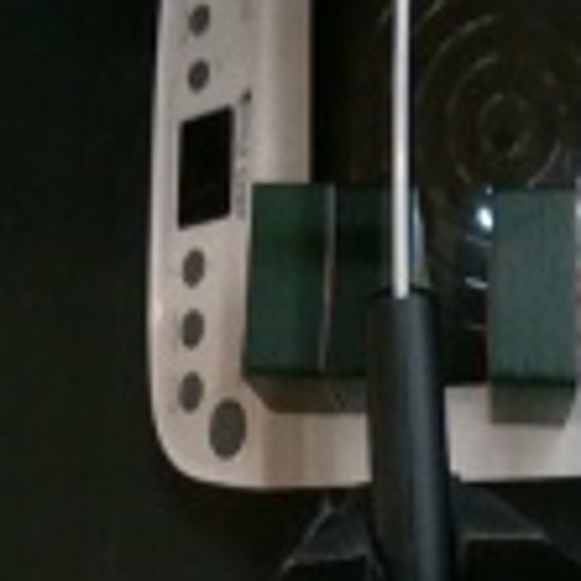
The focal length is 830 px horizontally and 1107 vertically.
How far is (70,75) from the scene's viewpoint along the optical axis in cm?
30.6

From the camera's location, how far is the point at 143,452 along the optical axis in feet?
0.868

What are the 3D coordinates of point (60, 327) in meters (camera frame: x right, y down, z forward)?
(-0.076, 0.010, 0.283)

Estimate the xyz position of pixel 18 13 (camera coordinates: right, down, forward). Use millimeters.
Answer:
(-97, -74, 318)

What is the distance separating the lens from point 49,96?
306mm

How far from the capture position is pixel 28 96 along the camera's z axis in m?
0.309

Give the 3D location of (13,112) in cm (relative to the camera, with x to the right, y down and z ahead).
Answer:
(-9.7, -4.6, 30.9)

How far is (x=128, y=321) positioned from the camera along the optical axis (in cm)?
27.7

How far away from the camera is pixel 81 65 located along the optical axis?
0.306 meters

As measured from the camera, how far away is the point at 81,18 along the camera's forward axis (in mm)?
311

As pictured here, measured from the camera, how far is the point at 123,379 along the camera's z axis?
273mm

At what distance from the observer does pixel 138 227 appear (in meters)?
0.285
